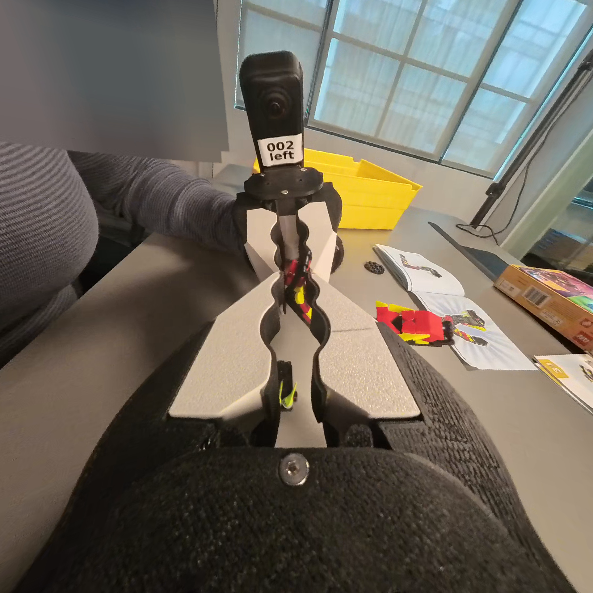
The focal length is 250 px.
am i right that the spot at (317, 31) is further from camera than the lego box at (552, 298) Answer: Yep.
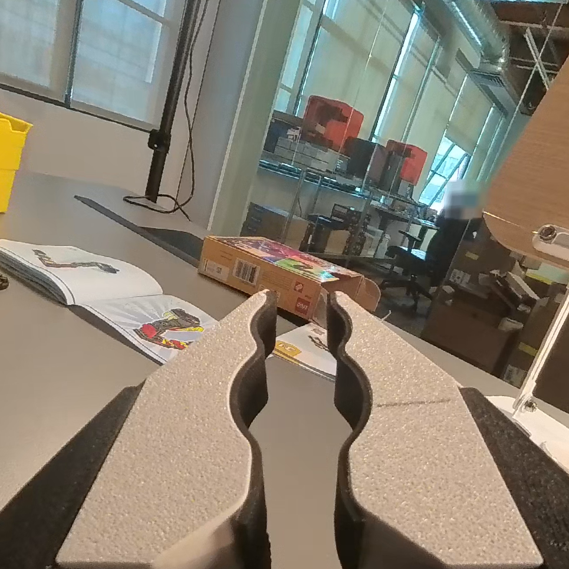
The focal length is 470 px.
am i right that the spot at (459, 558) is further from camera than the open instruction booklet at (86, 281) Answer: Nope.
